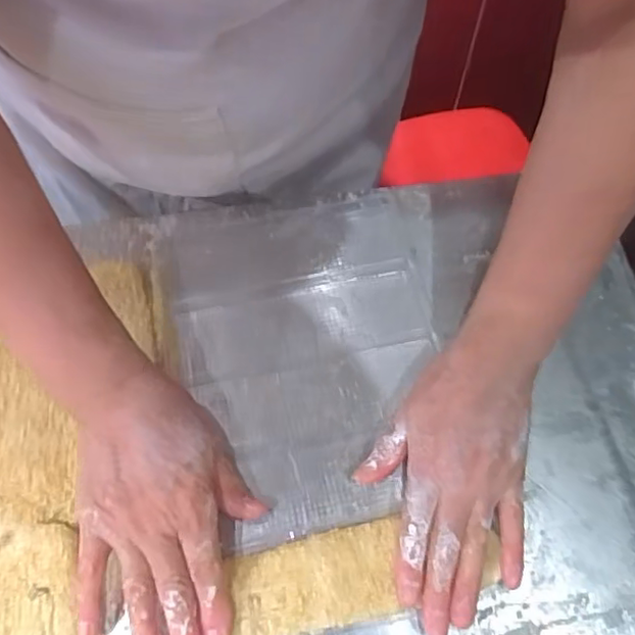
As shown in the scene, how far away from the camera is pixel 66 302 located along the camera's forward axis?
366 mm

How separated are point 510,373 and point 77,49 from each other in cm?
33.6

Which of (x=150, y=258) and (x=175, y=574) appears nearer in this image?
(x=175, y=574)

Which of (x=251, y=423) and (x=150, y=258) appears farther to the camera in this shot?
(x=150, y=258)

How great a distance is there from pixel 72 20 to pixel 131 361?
20.0 centimetres

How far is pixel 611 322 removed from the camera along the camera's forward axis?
0.480m

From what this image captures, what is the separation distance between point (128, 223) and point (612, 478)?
0.420 m

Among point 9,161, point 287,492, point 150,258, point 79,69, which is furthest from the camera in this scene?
point 150,258

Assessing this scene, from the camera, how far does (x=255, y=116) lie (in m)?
0.437

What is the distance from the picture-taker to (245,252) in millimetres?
519

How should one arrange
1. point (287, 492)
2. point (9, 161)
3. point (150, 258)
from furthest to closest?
point (150, 258) > point (287, 492) > point (9, 161)

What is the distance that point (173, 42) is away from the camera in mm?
370

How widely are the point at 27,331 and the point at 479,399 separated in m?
0.274

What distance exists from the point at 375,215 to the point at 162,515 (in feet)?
0.927

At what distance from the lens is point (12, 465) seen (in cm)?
43.6

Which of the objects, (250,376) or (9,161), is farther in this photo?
(250,376)

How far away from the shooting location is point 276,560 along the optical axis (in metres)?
0.406

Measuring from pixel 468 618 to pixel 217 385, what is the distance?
0.230m

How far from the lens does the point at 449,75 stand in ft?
3.563

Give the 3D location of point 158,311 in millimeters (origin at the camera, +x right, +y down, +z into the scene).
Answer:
(-122, -5, 493)

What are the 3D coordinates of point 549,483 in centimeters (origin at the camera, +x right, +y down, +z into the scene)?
(16.3, 11.6, 43.5)

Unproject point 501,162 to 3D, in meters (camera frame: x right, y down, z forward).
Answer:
(0.278, -0.233, 0.933)

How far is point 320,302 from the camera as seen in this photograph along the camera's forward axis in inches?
19.64
